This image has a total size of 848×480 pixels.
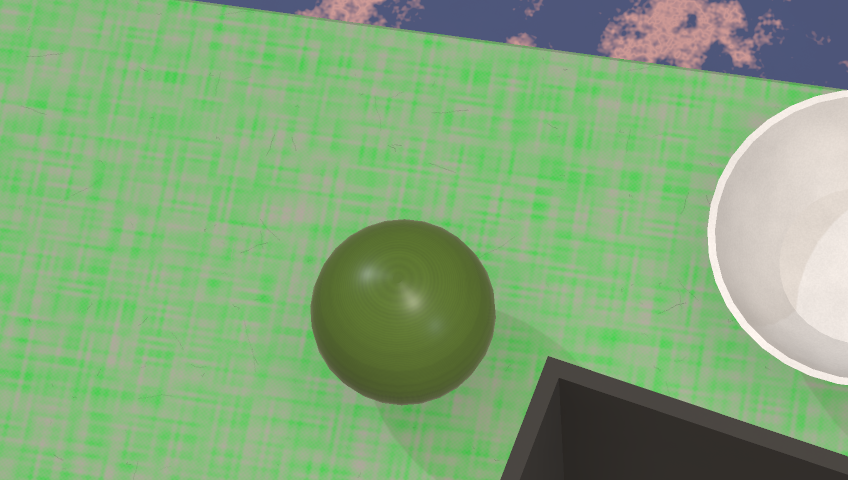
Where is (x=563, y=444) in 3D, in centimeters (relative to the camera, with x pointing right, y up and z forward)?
(5.1, -7.5, 136.8)

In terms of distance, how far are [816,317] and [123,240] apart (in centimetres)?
28.3

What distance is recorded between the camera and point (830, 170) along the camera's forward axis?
58.98 inches

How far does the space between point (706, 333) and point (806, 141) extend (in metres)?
0.09

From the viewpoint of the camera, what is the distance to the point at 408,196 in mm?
1514

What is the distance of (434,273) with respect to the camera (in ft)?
4.68

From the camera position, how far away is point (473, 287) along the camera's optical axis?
1.43 meters

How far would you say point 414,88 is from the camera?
1.53m

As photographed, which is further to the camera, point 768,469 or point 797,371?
point 797,371

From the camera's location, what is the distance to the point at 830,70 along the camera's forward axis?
2.24 m

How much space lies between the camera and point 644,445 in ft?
4.38

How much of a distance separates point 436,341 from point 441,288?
0.067ft

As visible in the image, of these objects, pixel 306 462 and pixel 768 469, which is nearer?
pixel 768 469

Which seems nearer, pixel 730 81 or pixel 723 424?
pixel 723 424

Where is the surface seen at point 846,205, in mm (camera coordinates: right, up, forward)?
(171, 14, 1498)

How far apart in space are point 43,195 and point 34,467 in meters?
0.12

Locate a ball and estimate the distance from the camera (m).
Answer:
(403,312), 1.419 m

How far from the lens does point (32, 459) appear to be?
4.854 ft
